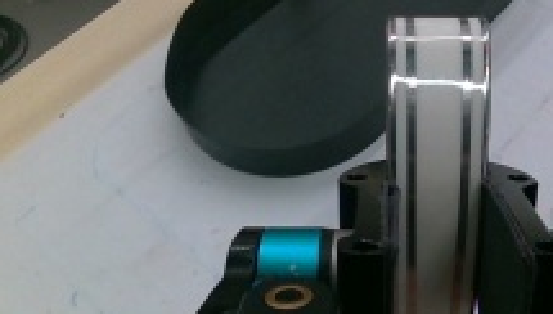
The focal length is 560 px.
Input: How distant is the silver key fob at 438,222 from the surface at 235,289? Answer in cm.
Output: 3.4 cm
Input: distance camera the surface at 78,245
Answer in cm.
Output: 34.1 cm
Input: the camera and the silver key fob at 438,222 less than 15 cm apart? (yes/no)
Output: yes
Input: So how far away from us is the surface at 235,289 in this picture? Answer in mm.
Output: 84 mm
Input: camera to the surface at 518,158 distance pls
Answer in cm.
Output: 31.1 cm
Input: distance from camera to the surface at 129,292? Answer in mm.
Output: 317 mm
